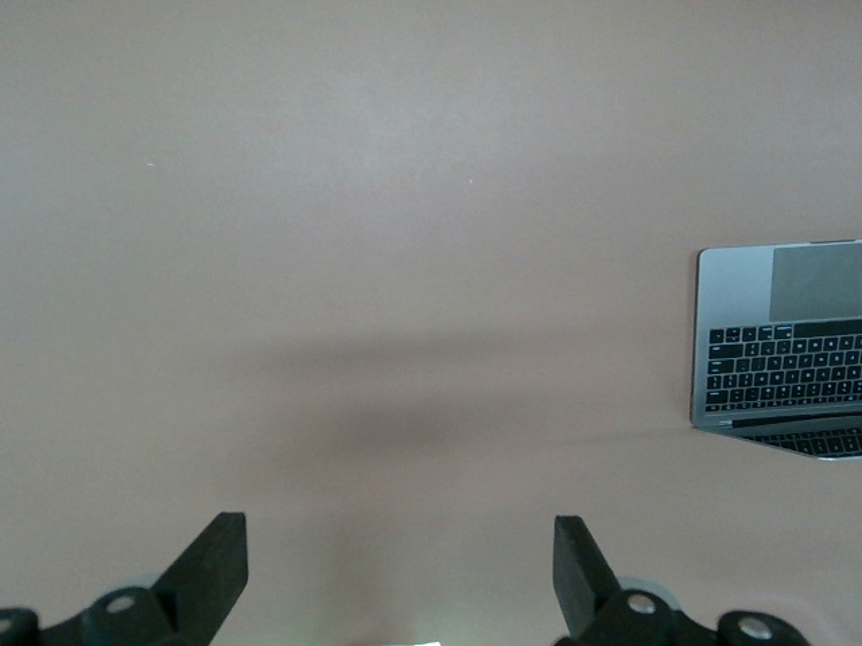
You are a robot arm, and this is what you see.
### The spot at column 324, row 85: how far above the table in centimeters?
0.0 cm.

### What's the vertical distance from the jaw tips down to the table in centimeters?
42.0 cm.

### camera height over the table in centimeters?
56.9 cm.

